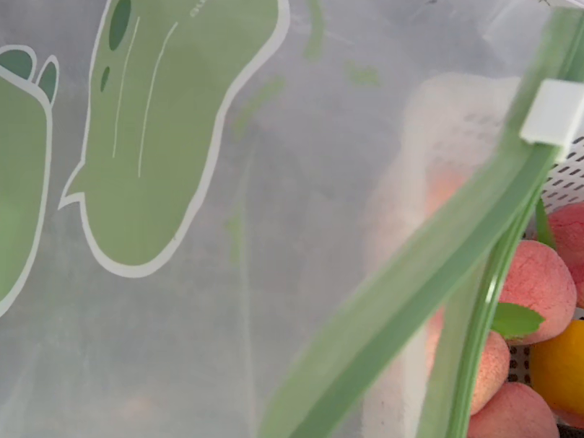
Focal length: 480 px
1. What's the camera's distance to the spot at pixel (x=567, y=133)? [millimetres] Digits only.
109
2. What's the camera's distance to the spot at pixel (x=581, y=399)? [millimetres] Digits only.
325
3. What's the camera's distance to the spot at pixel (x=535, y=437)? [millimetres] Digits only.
267
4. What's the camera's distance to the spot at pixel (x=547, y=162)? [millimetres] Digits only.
110
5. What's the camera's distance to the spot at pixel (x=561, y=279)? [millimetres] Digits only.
309
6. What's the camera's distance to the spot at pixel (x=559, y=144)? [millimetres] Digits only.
110
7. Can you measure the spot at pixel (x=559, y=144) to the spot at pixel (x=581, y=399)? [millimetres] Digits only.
277
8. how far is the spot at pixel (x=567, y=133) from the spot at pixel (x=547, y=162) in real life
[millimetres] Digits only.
7
